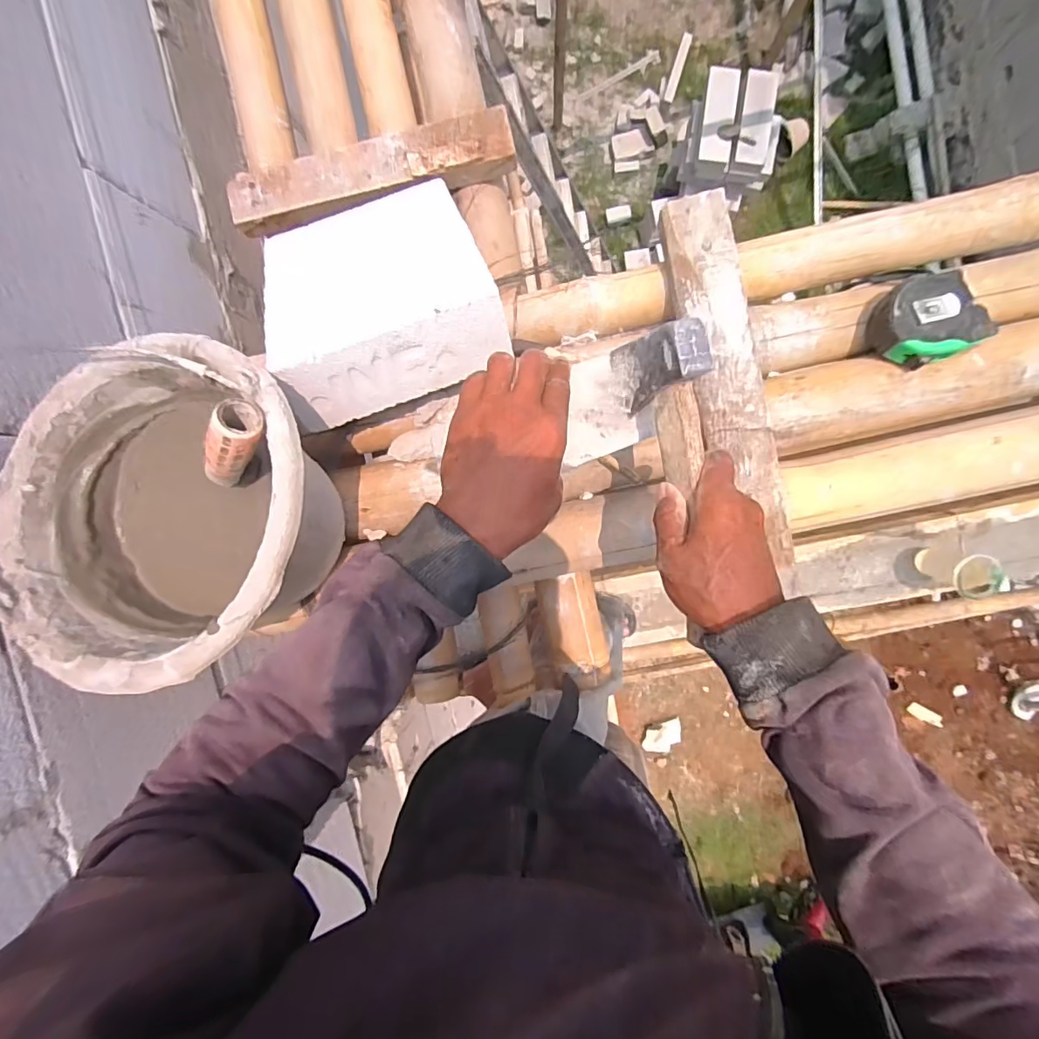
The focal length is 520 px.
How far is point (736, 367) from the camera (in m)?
0.47
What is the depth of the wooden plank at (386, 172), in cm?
55.8
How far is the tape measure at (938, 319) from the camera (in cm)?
47.7
